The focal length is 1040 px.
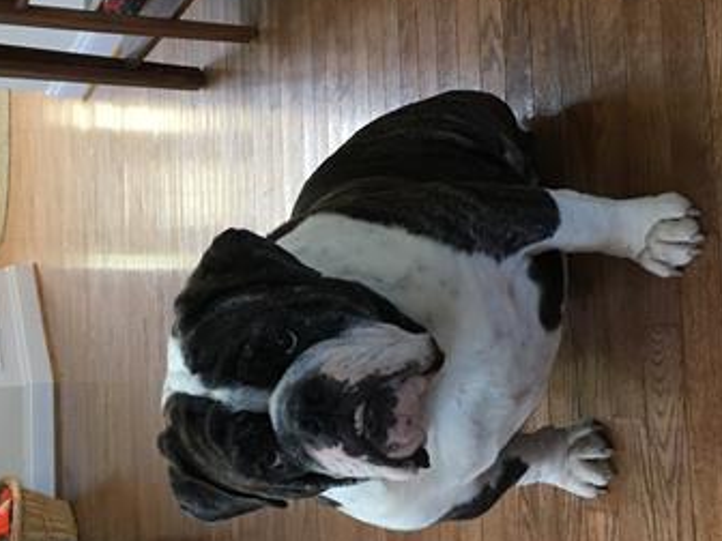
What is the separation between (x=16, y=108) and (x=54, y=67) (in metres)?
3.75

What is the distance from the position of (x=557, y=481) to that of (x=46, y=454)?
11.2ft

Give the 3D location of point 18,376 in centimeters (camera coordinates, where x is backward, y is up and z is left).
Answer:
(-466, -48, 155)

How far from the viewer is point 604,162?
1.71 m

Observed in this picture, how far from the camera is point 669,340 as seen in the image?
159cm

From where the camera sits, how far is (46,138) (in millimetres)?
5424

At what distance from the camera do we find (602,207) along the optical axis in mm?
1453

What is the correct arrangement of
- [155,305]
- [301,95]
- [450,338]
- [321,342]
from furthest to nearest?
[155,305] → [301,95] → [450,338] → [321,342]

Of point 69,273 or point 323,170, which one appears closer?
point 323,170

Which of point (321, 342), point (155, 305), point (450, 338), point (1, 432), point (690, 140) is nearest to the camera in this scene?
point (321, 342)

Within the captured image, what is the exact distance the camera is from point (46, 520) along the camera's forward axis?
4.19m

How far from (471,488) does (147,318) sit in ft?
8.02

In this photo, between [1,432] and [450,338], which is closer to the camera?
[450,338]

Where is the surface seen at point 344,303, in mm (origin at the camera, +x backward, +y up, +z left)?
(-1123, -36, 18)

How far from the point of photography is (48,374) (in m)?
4.68

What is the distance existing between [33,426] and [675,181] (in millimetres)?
3694

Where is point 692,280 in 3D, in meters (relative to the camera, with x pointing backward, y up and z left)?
(-1.54, -0.01, -0.49)

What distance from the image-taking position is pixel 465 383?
129 centimetres

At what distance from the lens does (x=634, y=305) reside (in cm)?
165

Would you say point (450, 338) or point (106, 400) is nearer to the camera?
point (450, 338)

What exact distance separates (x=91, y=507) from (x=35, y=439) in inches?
22.6

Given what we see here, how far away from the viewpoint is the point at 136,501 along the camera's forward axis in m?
3.75

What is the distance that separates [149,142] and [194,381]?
2751 mm
